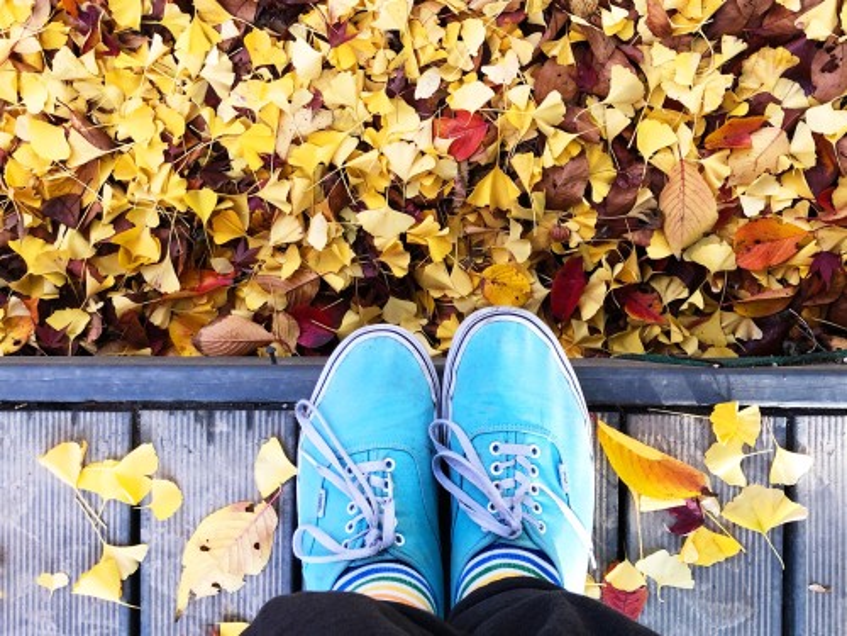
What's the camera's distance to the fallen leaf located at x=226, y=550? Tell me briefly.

The depth is 944 mm.

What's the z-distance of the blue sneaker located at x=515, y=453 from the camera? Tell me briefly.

It's about 967 mm away.

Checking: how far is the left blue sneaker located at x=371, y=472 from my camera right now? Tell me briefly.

The depth is 966 mm.

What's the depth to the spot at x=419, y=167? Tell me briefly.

I'd say 968 mm.

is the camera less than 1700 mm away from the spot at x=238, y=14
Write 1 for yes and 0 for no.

1

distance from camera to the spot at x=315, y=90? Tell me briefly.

Close to 980 mm.

